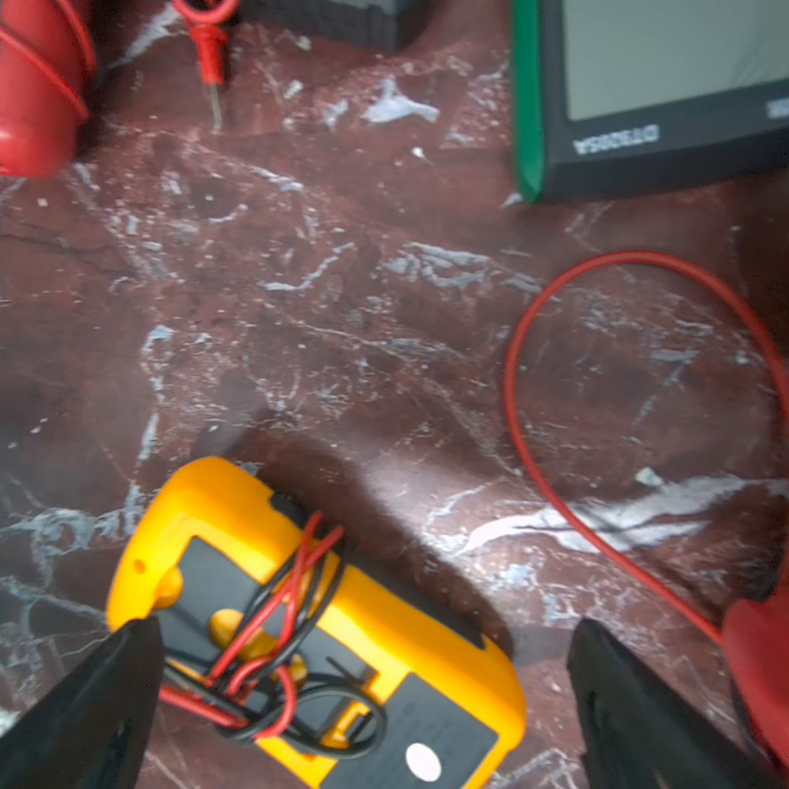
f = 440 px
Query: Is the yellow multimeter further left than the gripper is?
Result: yes
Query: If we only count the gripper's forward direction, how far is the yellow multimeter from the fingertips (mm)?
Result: 44 mm
